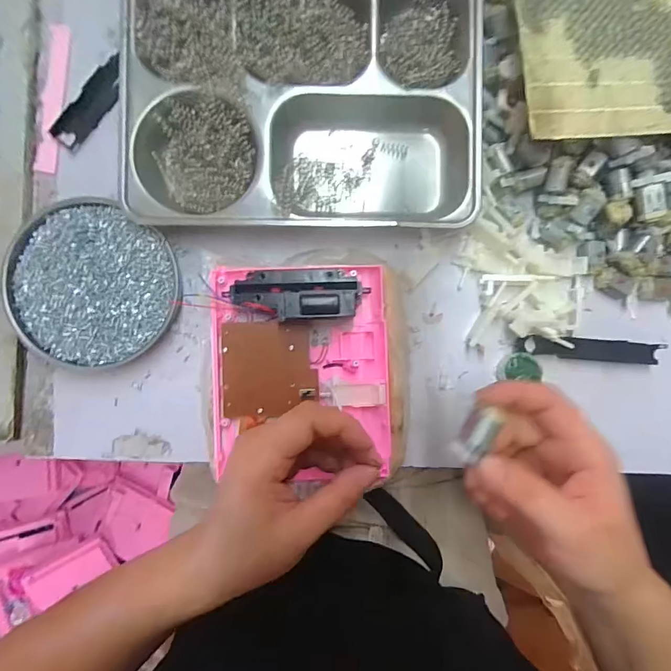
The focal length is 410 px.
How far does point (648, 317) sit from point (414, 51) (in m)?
0.305

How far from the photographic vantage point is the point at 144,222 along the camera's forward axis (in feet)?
1.050

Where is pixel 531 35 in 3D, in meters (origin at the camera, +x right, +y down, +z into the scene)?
(0.140, -0.214, 0.294)

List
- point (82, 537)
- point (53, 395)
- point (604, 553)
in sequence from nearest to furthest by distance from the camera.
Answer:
point (604, 553) → point (53, 395) → point (82, 537)

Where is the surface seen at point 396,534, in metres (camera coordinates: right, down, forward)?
(0.059, 0.193, 0.399)

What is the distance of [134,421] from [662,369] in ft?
1.514

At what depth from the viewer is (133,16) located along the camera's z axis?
315mm

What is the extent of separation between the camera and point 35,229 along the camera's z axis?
0.330m

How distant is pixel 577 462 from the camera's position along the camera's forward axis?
23.1 cm

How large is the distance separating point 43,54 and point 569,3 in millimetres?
415

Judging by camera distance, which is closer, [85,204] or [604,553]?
[604,553]

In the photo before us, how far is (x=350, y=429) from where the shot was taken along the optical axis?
239 mm

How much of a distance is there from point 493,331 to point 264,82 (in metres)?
0.276

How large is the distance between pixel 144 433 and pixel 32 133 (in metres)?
0.267

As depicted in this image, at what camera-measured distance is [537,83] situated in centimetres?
29.2

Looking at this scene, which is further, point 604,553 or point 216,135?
point 216,135

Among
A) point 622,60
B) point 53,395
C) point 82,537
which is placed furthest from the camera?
point 82,537

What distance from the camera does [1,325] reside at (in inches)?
13.25

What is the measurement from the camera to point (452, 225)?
0.330m

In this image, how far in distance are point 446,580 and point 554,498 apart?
0.759 ft

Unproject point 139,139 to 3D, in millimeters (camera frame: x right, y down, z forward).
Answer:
(-154, -154, 324)

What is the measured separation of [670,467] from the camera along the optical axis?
363 mm

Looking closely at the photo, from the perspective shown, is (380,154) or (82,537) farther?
(82,537)
